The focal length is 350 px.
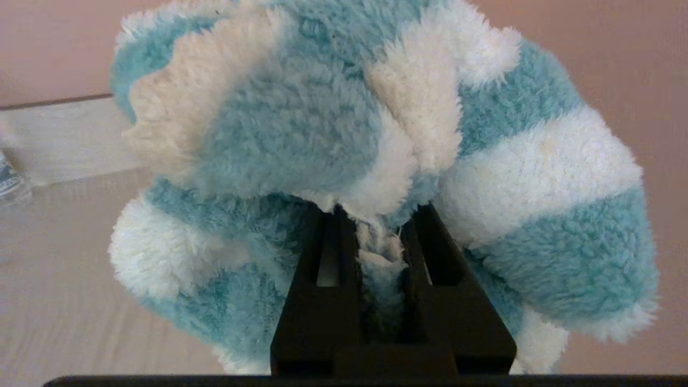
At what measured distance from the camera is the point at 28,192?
613 millimetres

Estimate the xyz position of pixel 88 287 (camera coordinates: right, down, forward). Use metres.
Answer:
(-0.358, 0.126, 0.477)

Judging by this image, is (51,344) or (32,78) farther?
(32,78)

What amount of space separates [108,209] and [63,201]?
91 mm

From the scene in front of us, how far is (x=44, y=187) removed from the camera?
0.636 metres

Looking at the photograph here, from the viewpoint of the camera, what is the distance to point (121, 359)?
1.331 feet

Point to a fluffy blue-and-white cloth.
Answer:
(334,129)

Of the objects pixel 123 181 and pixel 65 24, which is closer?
pixel 65 24

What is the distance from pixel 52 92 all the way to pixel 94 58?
9.5 centimetres

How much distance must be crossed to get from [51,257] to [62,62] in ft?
1.022

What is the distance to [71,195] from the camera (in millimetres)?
623

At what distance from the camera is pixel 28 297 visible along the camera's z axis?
462mm

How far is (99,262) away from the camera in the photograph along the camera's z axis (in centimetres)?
51.1

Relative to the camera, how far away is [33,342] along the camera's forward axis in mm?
417

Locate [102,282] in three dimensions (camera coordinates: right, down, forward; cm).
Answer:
(-34.3, 12.1, 48.4)

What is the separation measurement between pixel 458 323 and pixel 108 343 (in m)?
0.493

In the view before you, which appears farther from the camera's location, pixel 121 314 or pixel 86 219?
pixel 86 219

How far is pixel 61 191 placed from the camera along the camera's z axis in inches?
24.78
